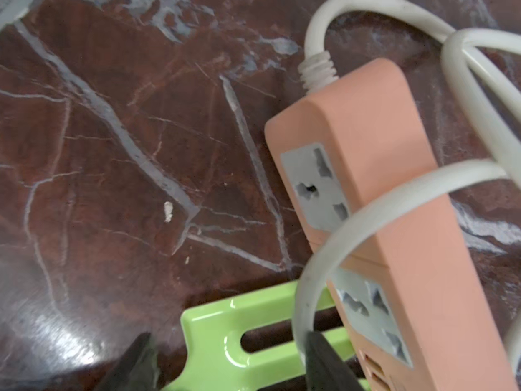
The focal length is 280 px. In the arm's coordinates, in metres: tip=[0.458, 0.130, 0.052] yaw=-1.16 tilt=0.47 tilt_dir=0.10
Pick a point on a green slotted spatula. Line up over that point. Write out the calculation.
Green slotted spatula: pixel (204, 356)
Going straight down, the gripper lands at: (218, 304)
Gap right in the image: about -0.006 m
Gap up in the image: about -0.022 m
Image right, in the arm's axes = (cos(yaw), sin(yaw)) = (cos(-1.16), sin(-1.16)) = (0.399, -0.917)
Image up, in the arm's axes = (-sin(yaw), cos(yaw)) = (0.917, 0.399)
Move = gap right * image right + gap up * image up = -0.006 * (0.399, -0.917) + (-0.022) * (0.917, 0.399) = (-0.023, -0.003) m
Goal = tip + move = (0.458, 0.130) + (-0.023, -0.003) = (0.435, 0.127) m
Distance to move = sqrt((-0.023)^2 + (-0.003)^2) = 0.023 m
Already lined up (within 0.02 m)? 0.023 >= 0.02, so no
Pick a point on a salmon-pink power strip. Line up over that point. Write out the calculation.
Salmon-pink power strip: pixel (438, 274)
Going straight down, the gripper lands at: (218, 304)
Gap right in the image: about 0.068 m
Gap up in the image: about 0.024 m
Image right, in the arm's axes = (cos(yaw), sin(yaw)) = (cos(-1.16), sin(-1.16)) = (0.399, -0.917)
Image up, in the arm's axes = (-sin(yaw), cos(yaw)) = (0.917, 0.399)
Move = gap right * image right + gap up * image up = 0.068 * (0.399, -0.917) + 0.024 * (0.917, 0.399) = (0.049, -0.053) m
Goal = tip + move = (0.458, 0.130) + (0.049, -0.053) = (0.507, 0.077) m
Distance to move = sqrt(0.049^2 + (-0.053)^2) = 0.072 m
Already lined up (within 0.02 m)? 0.072 >= 0.02, so no
